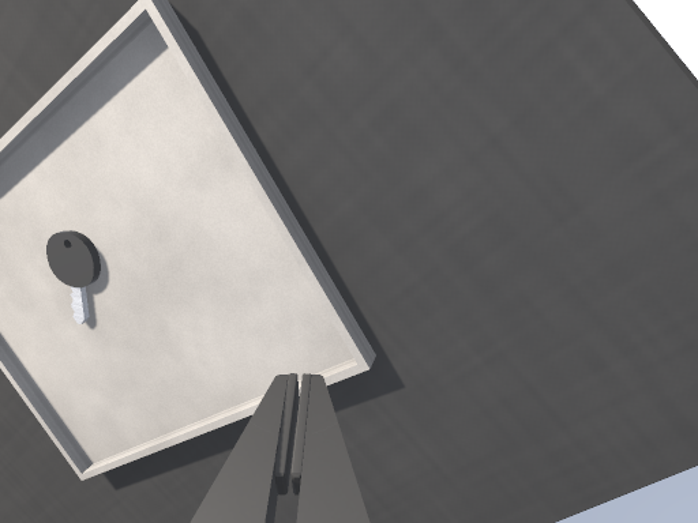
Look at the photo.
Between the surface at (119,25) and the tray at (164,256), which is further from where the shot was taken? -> the tray at (164,256)
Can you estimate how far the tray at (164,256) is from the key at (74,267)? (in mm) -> 45 millimetres
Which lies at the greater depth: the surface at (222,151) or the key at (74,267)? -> the key at (74,267)
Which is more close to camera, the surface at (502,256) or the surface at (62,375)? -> the surface at (502,256)
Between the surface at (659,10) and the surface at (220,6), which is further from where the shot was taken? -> the surface at (659,10)
